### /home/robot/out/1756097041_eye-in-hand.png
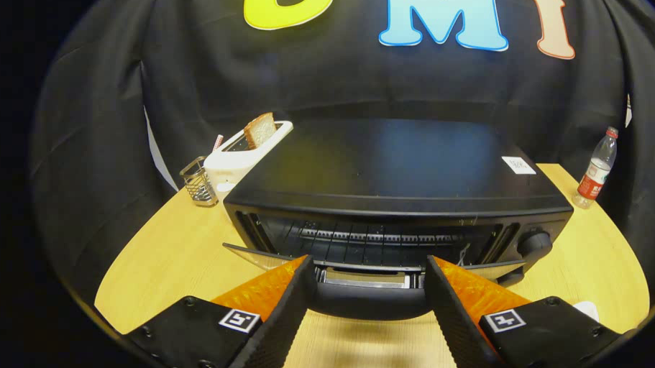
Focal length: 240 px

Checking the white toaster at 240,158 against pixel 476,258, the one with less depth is pixel 476,258.
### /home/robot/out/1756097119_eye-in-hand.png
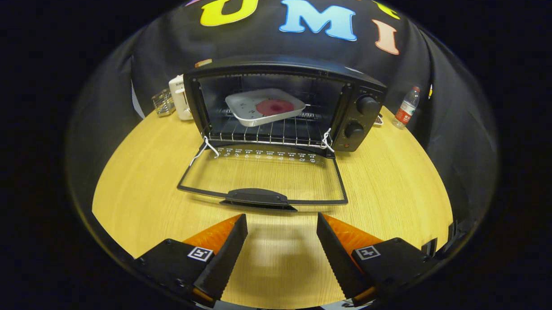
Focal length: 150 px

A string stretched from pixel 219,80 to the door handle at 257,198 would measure 28.3 centimetres.
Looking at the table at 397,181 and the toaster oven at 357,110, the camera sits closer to the toaster oven.
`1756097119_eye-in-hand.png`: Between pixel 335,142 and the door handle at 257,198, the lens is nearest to the door handle at 257,198.
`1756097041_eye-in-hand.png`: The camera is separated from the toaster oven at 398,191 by 19.1 centimetres.
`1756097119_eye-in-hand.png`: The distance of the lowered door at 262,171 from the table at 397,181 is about 30.7 centimetres.
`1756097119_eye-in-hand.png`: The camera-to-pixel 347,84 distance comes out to 17.8 centimetres.
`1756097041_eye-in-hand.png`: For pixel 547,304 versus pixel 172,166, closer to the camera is pixel 547,304.
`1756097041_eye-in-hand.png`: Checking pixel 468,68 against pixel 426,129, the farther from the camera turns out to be pixel 468,68.
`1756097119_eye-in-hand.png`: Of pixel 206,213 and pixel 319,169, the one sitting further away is pixel 319,169.
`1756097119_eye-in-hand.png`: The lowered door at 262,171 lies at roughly 27.3 centimetres from the camera.
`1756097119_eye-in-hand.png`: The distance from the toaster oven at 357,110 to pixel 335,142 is 9.0 centimetres.
